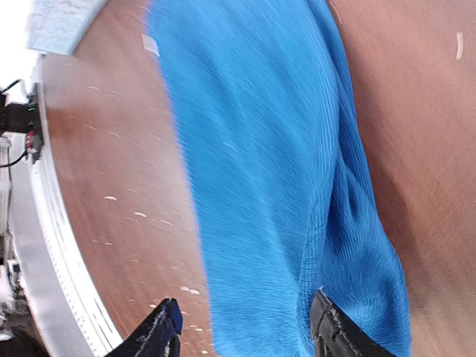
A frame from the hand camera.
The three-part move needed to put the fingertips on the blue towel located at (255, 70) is 0.7 cm to the right, 8.9 cm up and 10.5 cm forward.
